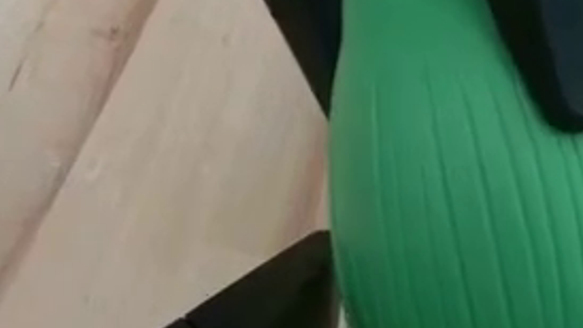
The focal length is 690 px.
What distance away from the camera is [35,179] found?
0.786 feet

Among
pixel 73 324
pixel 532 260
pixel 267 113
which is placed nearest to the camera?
pixel 532 260

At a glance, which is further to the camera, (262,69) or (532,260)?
(262,69)

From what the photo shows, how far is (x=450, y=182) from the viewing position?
76 mm

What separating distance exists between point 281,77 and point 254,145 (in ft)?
0.110

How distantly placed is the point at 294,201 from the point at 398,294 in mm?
162

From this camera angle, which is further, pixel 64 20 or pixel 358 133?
pixel 64 20

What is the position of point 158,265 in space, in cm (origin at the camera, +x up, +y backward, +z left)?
(-3.1, -22.5, 3.9)

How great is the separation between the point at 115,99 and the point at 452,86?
0.649 ft

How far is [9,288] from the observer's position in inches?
8.64

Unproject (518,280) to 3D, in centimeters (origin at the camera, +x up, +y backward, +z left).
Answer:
(-1.3, -7.3, -2.5)

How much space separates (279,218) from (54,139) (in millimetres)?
78

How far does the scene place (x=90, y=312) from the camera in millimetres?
217

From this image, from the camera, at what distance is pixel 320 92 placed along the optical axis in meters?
0.116

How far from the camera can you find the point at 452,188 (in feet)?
0.248

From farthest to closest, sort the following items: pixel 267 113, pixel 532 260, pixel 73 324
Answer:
1. pixel 267 113
2. pixel 73 324
3. pixel 532 260

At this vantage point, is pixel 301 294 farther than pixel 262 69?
No

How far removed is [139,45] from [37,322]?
0.351 ft

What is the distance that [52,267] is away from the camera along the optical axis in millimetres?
224

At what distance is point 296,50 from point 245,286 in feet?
0.154

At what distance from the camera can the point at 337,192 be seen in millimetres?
88

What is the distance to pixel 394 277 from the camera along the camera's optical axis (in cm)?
7.9

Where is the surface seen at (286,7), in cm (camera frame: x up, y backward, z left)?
(2.6, -11.7, 0.0)
